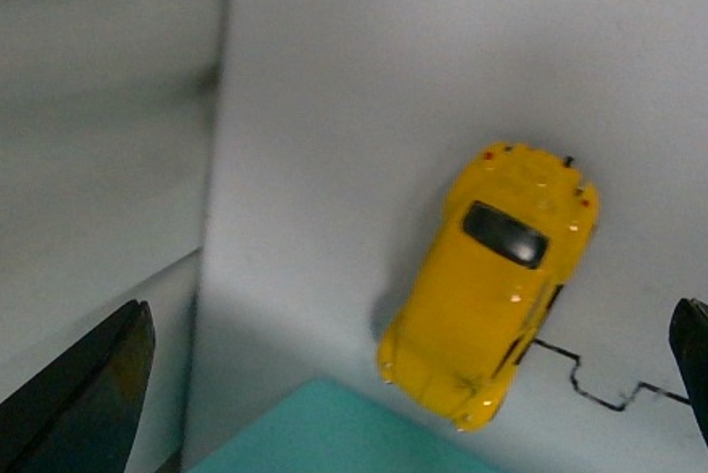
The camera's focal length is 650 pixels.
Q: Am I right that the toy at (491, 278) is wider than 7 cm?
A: no
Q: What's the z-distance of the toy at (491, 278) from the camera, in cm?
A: approximately 19.1 cm
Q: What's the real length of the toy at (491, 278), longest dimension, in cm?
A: approximately 9.9 cm
